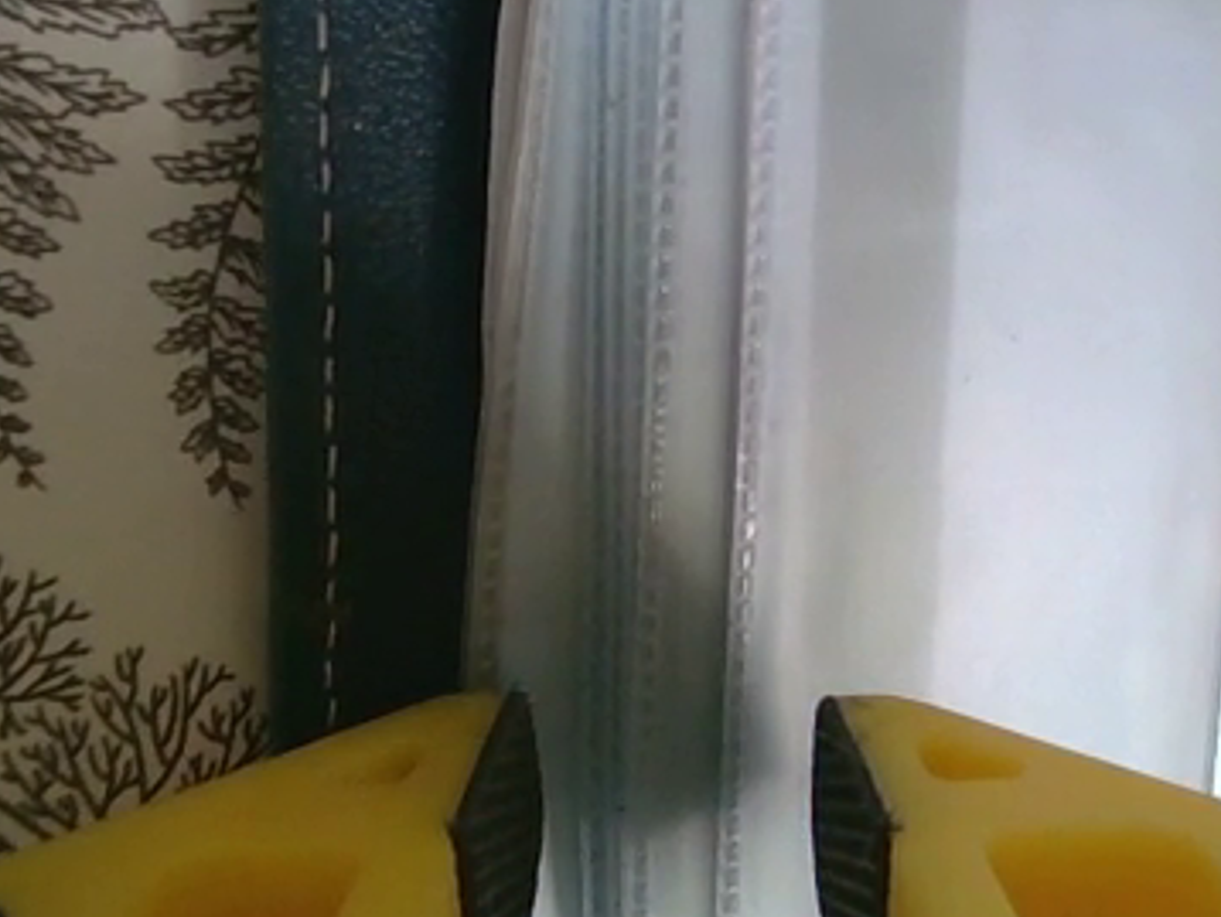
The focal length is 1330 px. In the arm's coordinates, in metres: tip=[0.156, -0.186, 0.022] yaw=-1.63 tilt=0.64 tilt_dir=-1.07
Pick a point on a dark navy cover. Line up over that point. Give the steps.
Dark navy cover: pixel (332, 301)
Going straight down, the gripper lands at: (672, 752)
Offset right in the picture: about -0.021 m
Offset up in the picture: about 0.034 m
Picture right, in the arm's axes = (cos(yaw), sin(yaw)) = (cos(-1.63), sin(-1.63)) = (-0.059, -0.998)
Picture up, in the arm's axes = (-sin(yaw), cos(yaw)) = (0.998, -0.059)
Move = offset right * picture right + offset up * picture up = -0.021 * (-0.059, -0.998) + 0.034 * (0.998, -0.059) = (0.035, 0.019) m
New position = tip + move = (0.156, -0.186) + (0.035, 0.019) = (0.191, -0.167) m
Length of the move = sqrt(0.035^2 + 0.019^2) = 0.040 m
Lined up before moving (within 0.02 m)? 0.040 >= 0.02, so no
